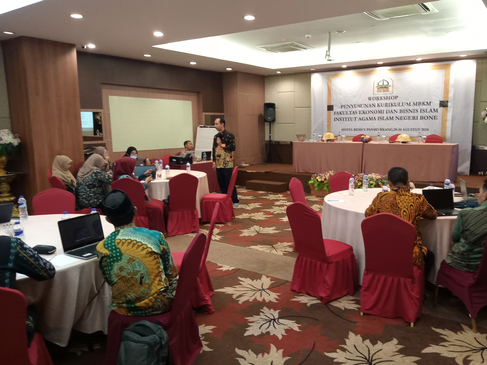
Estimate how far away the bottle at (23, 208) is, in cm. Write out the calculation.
Edges: (21, 195), (24, 221)
Real span ~ 23.3 cm
Span in the image = sqrt((24 - 21)**2 + (221 - 195)**2) = 26 px
Focal length ~ 450 px
Distance = focal length * real span / span in the image = 450 * 23.3 / 26 = 403.3 cm
